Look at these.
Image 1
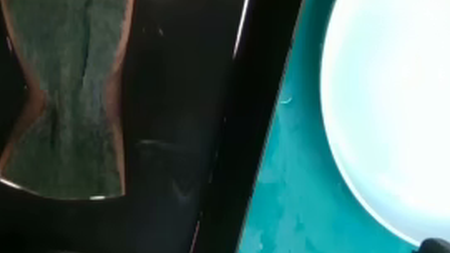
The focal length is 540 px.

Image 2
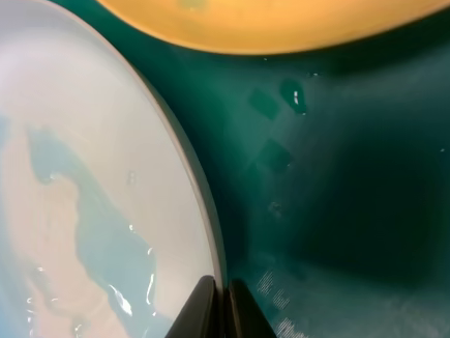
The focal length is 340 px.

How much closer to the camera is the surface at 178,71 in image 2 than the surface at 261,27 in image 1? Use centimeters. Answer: 12 cm
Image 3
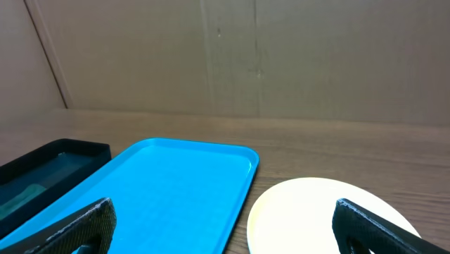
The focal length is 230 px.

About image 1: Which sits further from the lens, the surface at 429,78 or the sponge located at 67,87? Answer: the surface at 429,78
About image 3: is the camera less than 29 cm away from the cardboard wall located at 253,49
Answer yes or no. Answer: no
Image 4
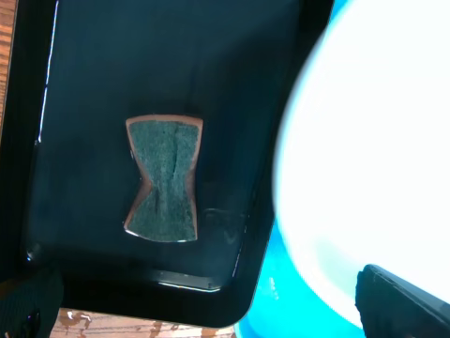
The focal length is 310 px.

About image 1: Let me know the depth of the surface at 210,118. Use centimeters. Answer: 25 cm
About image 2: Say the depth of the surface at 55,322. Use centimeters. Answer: 16 cm
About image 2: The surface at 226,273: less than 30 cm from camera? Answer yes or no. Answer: yes
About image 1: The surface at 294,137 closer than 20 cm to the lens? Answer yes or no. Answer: no
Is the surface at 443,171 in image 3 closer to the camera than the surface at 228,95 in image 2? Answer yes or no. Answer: no
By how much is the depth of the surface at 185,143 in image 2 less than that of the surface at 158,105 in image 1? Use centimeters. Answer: 13 cm
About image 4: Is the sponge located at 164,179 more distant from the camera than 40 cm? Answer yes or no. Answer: no
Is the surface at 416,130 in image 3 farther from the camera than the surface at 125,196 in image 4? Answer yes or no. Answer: yes
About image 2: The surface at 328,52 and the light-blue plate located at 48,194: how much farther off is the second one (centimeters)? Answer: 5 cm
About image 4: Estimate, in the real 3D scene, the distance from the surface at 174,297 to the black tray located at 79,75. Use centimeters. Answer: 19 cm
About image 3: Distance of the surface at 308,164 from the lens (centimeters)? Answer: 42 cm
